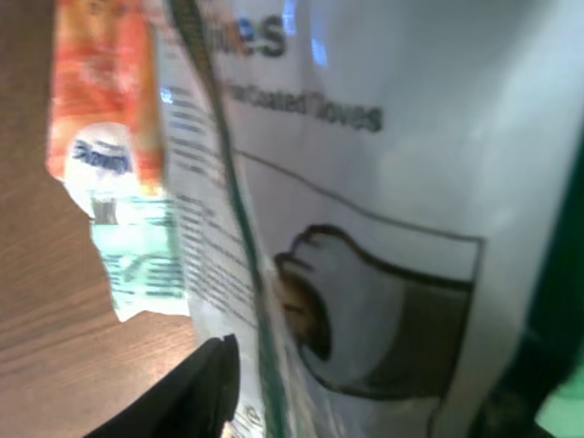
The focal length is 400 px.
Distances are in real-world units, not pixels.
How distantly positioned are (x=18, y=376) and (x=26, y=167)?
16.5cm

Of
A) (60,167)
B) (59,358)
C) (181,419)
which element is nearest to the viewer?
(181,419)

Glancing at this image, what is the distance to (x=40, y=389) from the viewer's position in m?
0.293

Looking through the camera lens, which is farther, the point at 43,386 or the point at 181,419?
the point at 43,386

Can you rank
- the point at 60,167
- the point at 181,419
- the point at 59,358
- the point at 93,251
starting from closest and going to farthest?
the point at 181,419 < the point at 60,167 < the point at 93,251 < the point at 59,358

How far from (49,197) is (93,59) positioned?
0.100 meters

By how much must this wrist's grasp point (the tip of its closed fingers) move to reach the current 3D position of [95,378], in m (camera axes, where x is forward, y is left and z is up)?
(0.181, 0.139, -0.074)

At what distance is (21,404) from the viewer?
30.5 centimetres

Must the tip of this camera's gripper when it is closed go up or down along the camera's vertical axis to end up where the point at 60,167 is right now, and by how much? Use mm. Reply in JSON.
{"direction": "up", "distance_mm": 56}

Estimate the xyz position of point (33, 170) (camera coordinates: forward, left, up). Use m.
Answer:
(0.220, 0.138, 0.026)

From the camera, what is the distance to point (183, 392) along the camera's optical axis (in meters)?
0.068

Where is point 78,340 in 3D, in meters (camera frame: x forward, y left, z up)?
(0.264, 0.137, -0.078)

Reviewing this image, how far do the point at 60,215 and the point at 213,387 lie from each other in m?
0.190

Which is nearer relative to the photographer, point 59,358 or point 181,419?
point 181,419

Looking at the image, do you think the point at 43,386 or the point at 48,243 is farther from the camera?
the point at 43,386

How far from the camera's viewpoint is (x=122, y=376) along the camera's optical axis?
0.269 metres

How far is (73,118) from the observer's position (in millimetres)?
163

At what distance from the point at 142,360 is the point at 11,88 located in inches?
6.70

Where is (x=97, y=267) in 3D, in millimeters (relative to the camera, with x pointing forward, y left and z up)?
(236, 112, -28)

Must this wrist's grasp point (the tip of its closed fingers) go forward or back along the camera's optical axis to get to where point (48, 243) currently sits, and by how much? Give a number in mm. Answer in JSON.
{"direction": "forward", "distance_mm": 143}

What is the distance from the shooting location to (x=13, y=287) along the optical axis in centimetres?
25.8

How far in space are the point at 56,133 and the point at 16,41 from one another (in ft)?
0.215

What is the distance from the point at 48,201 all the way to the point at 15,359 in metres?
0.135

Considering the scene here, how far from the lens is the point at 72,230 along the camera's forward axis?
9.06 inches

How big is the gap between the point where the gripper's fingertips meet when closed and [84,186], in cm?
13.2

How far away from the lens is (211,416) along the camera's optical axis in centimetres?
7.9

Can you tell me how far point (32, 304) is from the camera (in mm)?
261
